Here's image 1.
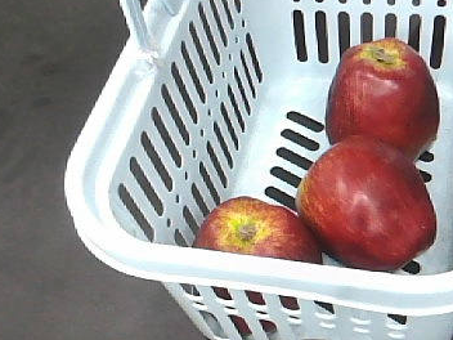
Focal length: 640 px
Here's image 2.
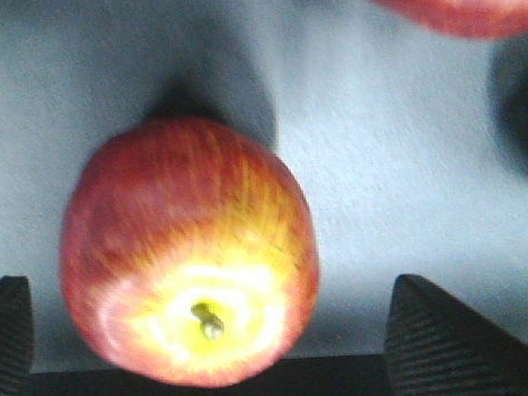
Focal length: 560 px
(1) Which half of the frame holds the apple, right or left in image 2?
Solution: Left.
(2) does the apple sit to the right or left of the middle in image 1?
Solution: Right.
